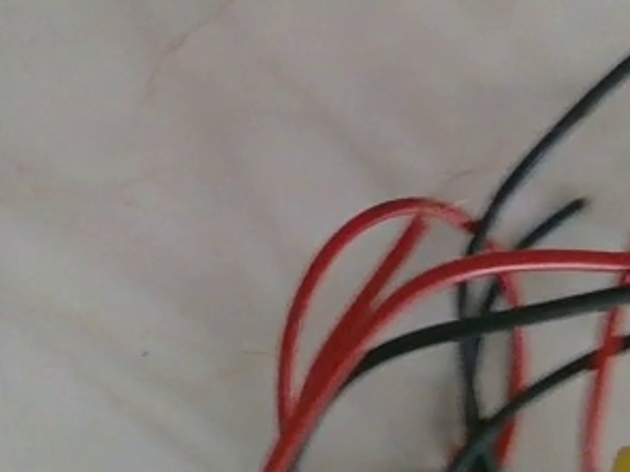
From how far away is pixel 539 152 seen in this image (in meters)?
0.188

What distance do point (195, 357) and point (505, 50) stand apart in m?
0.099

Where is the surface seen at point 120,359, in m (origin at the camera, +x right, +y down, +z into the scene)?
(-0.045, 0.029, 0.195)

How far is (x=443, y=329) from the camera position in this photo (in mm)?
179

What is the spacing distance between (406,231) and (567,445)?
0.059m

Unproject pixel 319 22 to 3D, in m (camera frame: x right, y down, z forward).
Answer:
(0.001, -0.049, 0.190)

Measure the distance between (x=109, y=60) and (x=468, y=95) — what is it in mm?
83

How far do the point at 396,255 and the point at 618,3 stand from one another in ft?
0.247

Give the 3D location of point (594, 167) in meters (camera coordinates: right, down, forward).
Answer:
(0.062, -0.015, 0.189)

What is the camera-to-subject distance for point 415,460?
0.194 m

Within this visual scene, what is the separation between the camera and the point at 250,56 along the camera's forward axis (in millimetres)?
191

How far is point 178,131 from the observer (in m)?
0.193

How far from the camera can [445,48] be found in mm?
190

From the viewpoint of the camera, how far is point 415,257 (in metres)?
0.191

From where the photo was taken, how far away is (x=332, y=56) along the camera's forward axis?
0.191 metres

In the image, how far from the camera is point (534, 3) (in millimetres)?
188

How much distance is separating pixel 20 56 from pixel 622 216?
143mm

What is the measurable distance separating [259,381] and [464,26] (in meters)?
0.093
